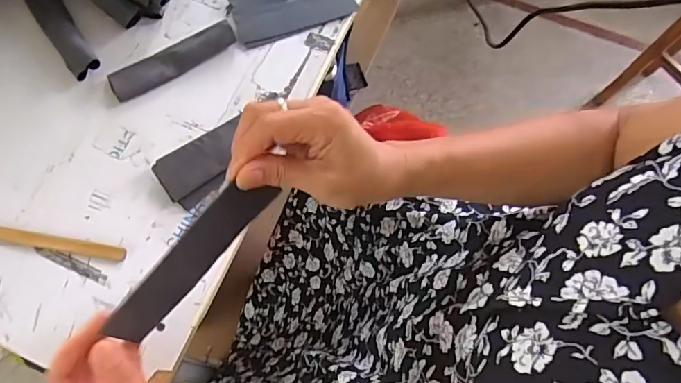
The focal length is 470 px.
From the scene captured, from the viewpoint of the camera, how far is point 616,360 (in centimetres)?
23.1

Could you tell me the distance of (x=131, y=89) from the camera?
503 millimetres

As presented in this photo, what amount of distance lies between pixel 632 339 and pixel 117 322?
0.288m

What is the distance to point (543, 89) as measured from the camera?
5.199 ft

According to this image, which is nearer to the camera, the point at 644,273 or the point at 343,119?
the point at 644,273

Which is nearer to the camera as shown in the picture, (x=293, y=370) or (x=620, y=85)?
(x=293, y=370)

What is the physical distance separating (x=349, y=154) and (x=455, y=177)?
9.7 cm

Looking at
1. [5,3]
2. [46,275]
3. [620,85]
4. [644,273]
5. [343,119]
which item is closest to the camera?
[644,273]

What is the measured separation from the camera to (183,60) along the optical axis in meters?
0.523

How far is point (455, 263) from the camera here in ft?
1.501

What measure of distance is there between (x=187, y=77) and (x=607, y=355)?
1.511ft

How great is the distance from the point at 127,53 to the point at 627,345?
21.07 inches

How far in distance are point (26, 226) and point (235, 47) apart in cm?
29.5

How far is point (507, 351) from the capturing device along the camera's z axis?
270mm

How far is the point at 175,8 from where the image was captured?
0.559 meters

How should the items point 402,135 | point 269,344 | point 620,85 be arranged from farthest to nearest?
point 620,85, point 402,135, point 269,344

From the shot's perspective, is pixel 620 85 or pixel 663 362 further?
pixel 620 85

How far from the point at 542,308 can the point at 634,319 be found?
45 millimetres

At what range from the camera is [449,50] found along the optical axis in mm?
1598

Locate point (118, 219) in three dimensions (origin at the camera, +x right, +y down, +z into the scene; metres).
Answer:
(-0.224, 0.028, 0.447)

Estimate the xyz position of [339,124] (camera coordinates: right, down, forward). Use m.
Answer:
(-0.002, -0.044, 0.310)

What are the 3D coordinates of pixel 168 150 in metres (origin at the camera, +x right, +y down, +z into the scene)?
(-0.185, -0.044, 0.485)

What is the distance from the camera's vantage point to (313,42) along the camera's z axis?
563 millimetres
